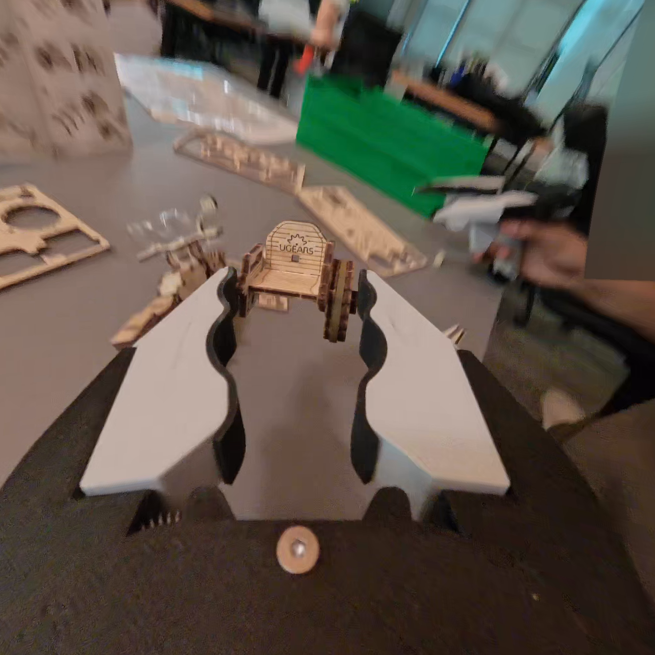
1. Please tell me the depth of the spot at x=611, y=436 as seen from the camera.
287 millimetres
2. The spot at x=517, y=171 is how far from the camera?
2732 millimetres
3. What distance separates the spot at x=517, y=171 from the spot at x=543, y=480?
3235 millimetres
